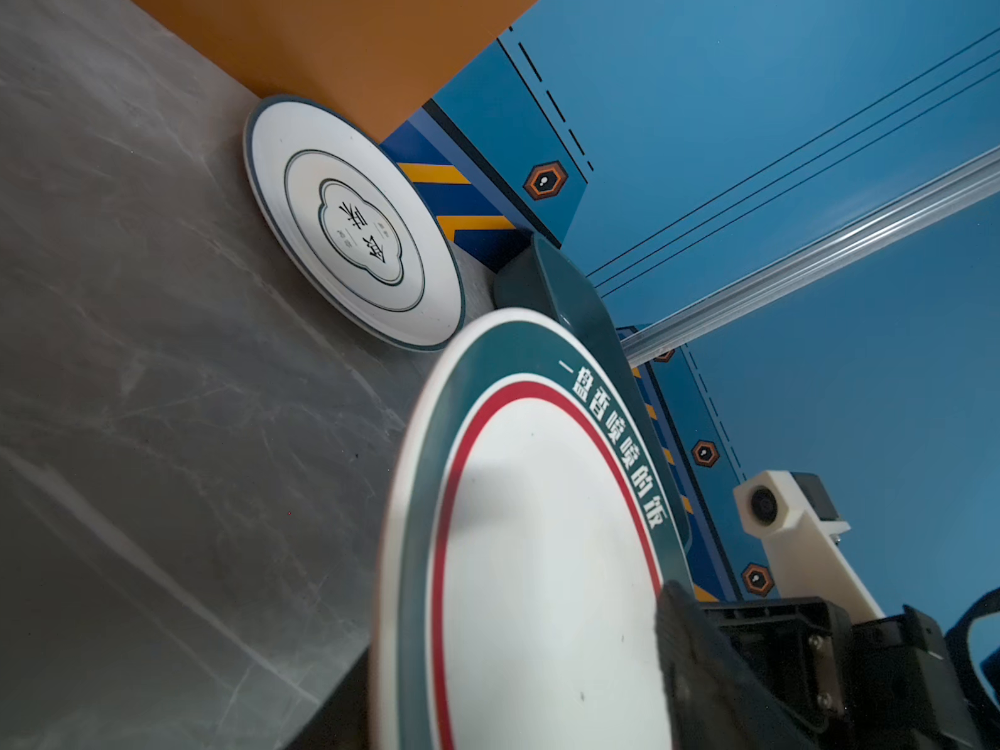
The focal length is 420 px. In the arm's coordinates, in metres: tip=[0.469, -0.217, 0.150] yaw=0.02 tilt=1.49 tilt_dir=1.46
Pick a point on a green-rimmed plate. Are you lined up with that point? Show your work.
Green-rimmed plate: at (532, 552)
Where the gripper would land if it went straight down: (483, 628)
Gap right in the image ~ 0.016 m
Gap up in the image ~ 0.027 m
Image right, in the arm's axes = (cos(yaw), sin(yaw)) = (cos(0.02), sin(0.02)) = (1.000, 0.020)
Image up, in the arm's axes = (-sin(yaw), cos(yaw)) = (-0.020, 1.000)
Move = gap right * image right + gap up * image up = 0.016 * (1.000, 0.020) + 0.027 * (-0.020, 1.000) = (0.015, 0.027) m
Target = tip + move = (0.469, -0.217) + (0.015, 0.027) = (0.484, -0.190) m
Length of the move = sqrt(0.015**2 + 0.027**2) = 0.031 m
Lined up (within 0.02 m)? 0.031 >= 0.02, so no
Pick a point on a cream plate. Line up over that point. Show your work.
Cream plate: at (356, 227)
Where the gripper would land if it went straight down: (483, 628)
Gap right in the image ~ -0.070 m
Gap up in the image ~ 0.247 m
Image right, in the arm's axes = (cos(yaw), sin(yaw)) = (cos(0.02), sin(0.02)) = (1.000, 0.020)
Image up, in the arm's axes = (-sin(yaw), cos(yaw)) = (-0.020, 1.000)
Move = gap right * image right + gap up * image up = -0.070 * (1.000, 0.020) + 0.247 * (-0.020, 1.000) = (-0.075, 0.246) m
Target = tip + move = (0.469, -0.217) + (-0.075, 0.246) = (0.394, 0.029) m
Length of the move = sqrt((-0.075)**2 + 0.246**2) = 0.257 m
Lined up before moving (within 0.02 m)? 0.257 >= 0.02, so no
